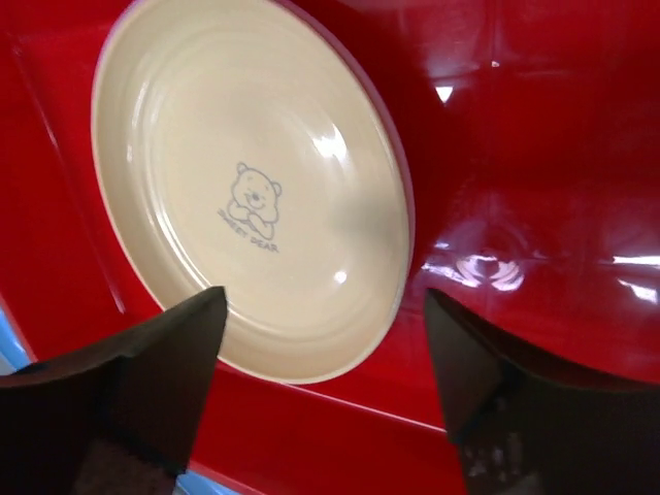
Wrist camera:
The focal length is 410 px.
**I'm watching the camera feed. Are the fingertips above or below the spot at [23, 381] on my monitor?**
above

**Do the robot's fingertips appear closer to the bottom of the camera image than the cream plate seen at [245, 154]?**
yes

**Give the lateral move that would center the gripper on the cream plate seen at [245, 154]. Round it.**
4 cm to the left

